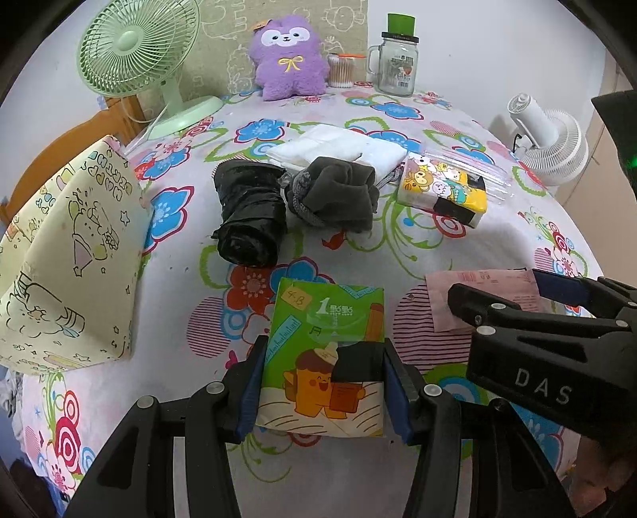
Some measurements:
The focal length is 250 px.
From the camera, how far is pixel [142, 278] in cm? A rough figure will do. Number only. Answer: 16
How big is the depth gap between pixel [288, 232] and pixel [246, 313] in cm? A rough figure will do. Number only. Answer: 3
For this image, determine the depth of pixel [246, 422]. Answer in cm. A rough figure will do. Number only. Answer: 7
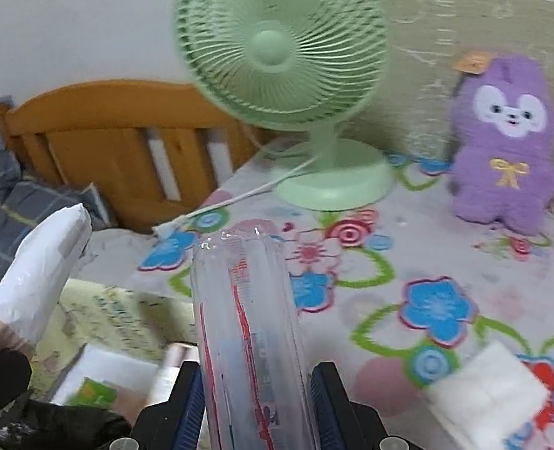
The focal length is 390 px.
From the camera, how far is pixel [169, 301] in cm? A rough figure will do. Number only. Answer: 24
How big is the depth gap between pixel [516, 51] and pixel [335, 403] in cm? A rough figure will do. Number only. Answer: 31
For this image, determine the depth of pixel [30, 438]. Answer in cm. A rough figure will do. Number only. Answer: 19
